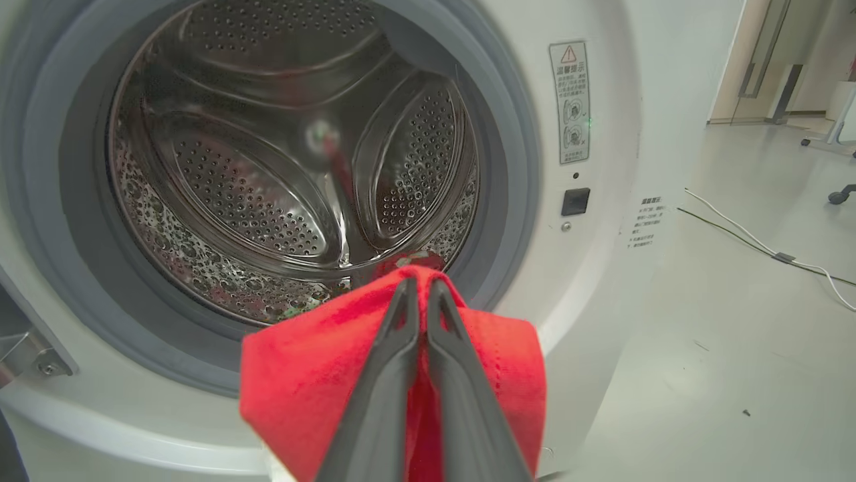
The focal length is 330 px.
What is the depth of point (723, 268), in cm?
103.4
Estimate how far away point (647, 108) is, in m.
0.218
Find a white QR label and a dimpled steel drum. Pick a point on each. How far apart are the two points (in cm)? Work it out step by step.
White QR label: pixel (569, 59), depth ≈ 20.5 cm
Dimpled steel drum: pixel (292, 165), depth ≈ 51.4 cm
Gap in the image plane ≈ 30.7 cm
Depth gap = 51.4 − 20.5 = 30.9 cm
Distance = √(gap in the image plane² + depth gap²) = √(30.7² + 30.9²) = 43.6 cm
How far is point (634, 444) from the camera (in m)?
0.593
